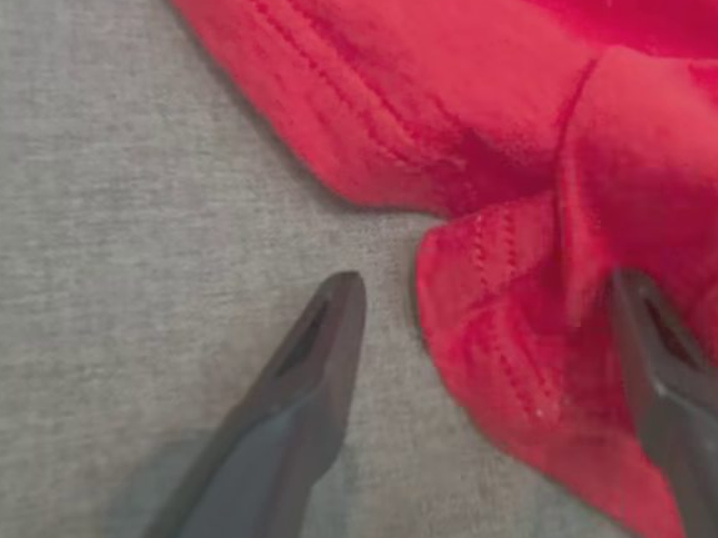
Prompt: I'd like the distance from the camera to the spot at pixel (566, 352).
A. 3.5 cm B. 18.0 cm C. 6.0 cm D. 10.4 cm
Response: D

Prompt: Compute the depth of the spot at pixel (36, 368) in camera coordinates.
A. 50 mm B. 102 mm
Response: B

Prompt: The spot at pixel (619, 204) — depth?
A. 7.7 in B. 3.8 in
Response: B

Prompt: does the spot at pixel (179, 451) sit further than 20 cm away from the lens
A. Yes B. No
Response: B

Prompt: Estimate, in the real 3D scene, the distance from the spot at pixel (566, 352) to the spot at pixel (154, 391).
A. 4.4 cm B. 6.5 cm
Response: B

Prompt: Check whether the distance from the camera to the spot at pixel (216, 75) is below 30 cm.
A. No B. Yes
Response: B

